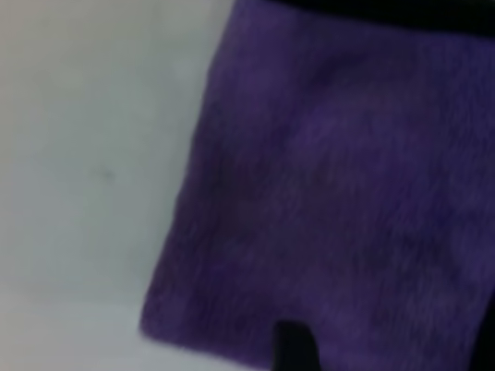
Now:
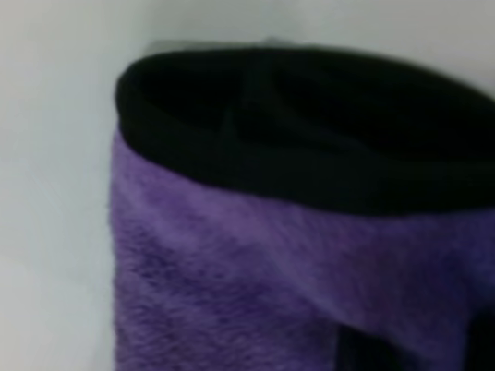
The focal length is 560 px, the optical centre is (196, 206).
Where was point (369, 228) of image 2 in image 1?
out of view
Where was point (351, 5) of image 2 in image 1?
out of view
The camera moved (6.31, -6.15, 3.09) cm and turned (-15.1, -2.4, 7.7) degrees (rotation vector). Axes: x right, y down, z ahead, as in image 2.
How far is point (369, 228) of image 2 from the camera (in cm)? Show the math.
Same point in image 1: out of view, so can't triangulate
Depth ≈ 12.4 cm
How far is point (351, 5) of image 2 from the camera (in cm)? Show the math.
Same point in image 1: out of view, so can't triangulate
Depth ≈ 11.0 cm
